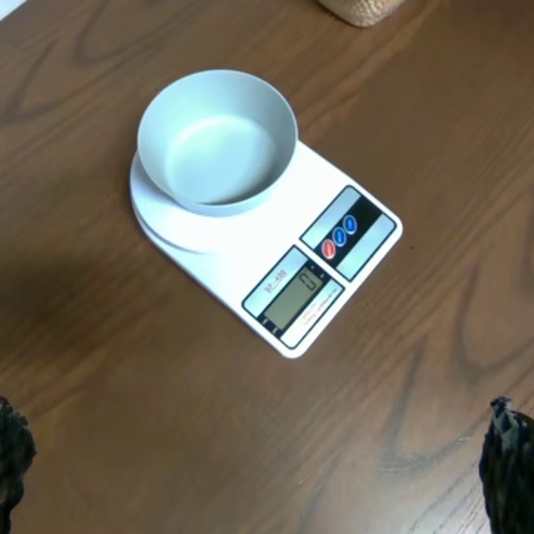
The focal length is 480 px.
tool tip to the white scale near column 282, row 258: 30.2 cm.
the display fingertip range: 29.8 cm.
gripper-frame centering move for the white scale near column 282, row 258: Right: 1.9 cm, down: 9.6 cm.
